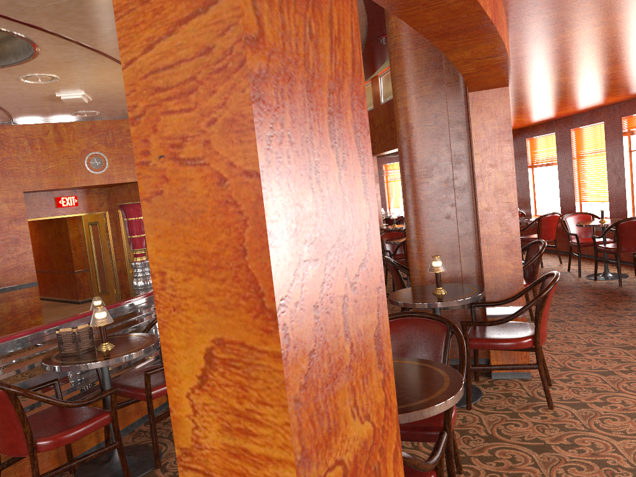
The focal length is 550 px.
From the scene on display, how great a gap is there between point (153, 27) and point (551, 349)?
14.5 feet

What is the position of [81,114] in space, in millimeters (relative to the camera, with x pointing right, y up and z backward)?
(-3905, 2168, -9077)

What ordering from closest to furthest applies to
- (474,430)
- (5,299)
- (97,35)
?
(474,430)
(97,35)
(5,299)

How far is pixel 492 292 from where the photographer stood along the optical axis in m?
3.93

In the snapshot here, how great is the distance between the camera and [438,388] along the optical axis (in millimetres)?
2011

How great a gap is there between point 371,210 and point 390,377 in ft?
1.07

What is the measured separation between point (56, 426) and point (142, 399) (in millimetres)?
504

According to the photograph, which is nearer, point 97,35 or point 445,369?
point 445,369

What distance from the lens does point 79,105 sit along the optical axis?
8.37m

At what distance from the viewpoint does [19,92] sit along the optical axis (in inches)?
283

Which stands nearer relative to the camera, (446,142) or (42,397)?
(42,397)

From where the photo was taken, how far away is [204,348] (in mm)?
881

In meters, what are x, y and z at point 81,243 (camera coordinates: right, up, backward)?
(-5.35, 0.07, -12.46)

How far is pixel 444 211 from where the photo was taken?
4.29 metres

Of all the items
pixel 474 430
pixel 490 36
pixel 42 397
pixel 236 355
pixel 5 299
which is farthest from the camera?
pixel 5 299

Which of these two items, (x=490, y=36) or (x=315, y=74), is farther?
(x=490, y=36)

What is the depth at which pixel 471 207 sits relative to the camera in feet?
13.9

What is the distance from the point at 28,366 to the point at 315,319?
9.48 feet

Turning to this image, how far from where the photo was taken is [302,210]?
0.85 m

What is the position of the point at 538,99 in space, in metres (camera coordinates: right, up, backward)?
(2.48, 1.65, -6.19)

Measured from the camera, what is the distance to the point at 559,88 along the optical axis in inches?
217

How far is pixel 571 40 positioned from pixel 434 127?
1107mm

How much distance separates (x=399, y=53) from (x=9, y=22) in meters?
3.31
